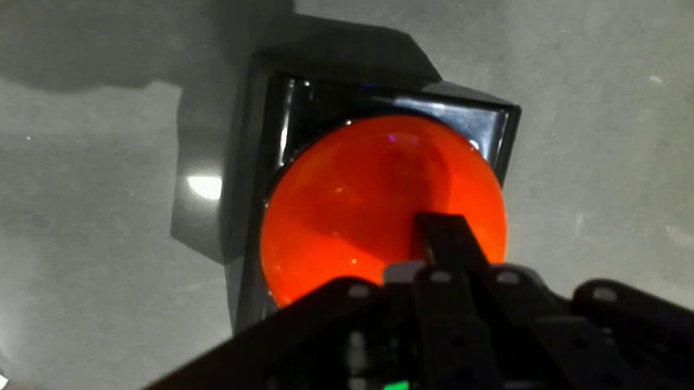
| farther one between the red button located at (355, 202) and the point at (458, 125) | the point at (458, 125) |
| proximity winner the point at (580, 364) vs the point at (684, 48) | the point at (580, 364) |
| the point at (470, 125) distance to camera | 20.9 centimeters |
| the point at (663, 321) depth from viewpoint | 11.2 centimeters |
| spatial distance the red button located at (355, 202) to the point at (580, 364) | 9.3 centimeters |
| viewer distance to the point at (421, 348) | 9.7 centimeters |
| depth of the point at (125, 116) | 25.6 centimeters |
| true distance the point at (125, 116) to the point at (421, 348) | 20.2 centimeters |
